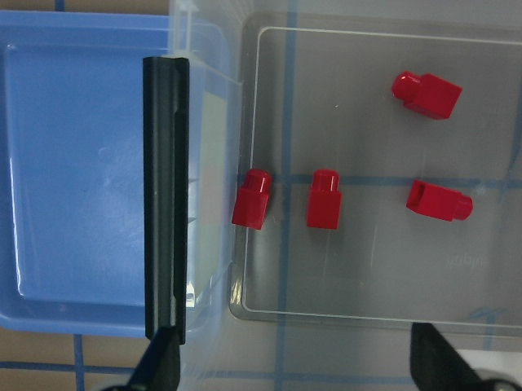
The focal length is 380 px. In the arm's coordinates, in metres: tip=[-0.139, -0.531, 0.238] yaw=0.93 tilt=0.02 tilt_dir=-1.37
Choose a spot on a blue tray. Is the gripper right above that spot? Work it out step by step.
Blue tray: pixel (71, 171)
Spot straight below the gripper: (280, 219)
Gap right in the image ≈ -0.224 m
Gap up in the image ≈ 0.056 m
Image right, in the arm's axes = (cos(yaw), sin(yaw)) = (cos(0.93), sin(0.93)) = (0.598, 0.802)
Image up, in the arm's axes = (-sin(yaw), cos(yaw)) = (-0.802, 0.598)
Move = gap right × image right + gap up × image up = -0.224 × (0.598, 0.802) + 0.056 × (-0.802, 0.598) = (-0.179, -0.146) m
Goal = tip + move = (-0.139, -0.531) + (-0.179, -0.146) = (-0.318, -0.677) m
Length of the move = √((-0.179)² + (-0.146)²) = 0.231 m
Lined up (within 0.02 m)? 0.231 ≥ 0.02, so no
